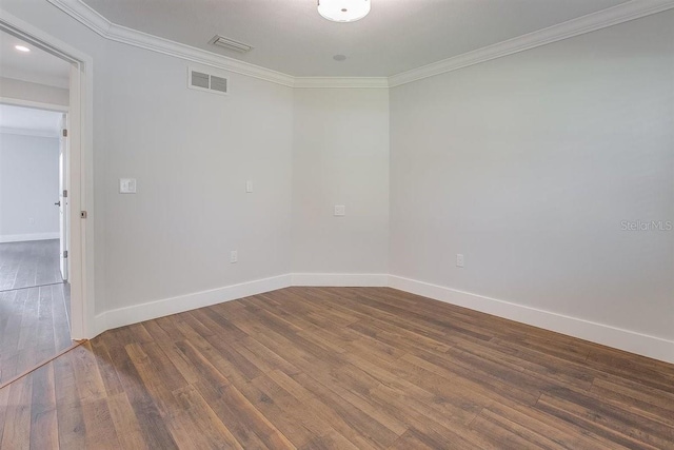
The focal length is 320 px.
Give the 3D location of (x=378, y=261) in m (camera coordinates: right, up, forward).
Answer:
(0.52, -0.46, 4.02)

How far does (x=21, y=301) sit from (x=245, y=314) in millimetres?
2458

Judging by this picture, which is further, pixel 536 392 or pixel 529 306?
pixel 529 306

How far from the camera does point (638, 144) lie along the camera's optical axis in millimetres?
2326

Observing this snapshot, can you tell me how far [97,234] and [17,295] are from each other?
6.53 feet

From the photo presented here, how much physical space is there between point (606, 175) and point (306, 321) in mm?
2712

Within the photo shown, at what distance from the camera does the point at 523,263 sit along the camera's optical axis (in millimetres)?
2928

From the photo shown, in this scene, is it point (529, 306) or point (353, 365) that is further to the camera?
point (529, 306)

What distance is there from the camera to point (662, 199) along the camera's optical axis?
225cm

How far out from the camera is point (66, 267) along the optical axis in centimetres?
420

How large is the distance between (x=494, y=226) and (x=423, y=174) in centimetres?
95

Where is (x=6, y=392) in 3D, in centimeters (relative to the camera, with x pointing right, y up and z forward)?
(-189, -96, 183)

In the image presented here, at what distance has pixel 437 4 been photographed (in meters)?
2.31

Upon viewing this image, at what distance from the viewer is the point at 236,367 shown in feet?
6.97

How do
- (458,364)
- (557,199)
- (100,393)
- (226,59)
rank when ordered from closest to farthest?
(100,393)
(458,364)
(557,199)
(226,59)

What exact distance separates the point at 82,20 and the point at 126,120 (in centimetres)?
73

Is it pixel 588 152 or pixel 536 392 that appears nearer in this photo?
pixel 536 392

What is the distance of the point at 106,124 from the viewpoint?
2633 mm

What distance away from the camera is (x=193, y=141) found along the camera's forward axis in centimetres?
313

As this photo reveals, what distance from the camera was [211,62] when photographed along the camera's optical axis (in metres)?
3.19

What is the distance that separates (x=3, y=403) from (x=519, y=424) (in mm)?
2731

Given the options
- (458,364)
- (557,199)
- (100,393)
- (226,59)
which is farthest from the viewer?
(226,59)

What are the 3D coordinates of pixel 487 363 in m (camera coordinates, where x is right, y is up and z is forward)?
(1.04, -0.96, 2.21)
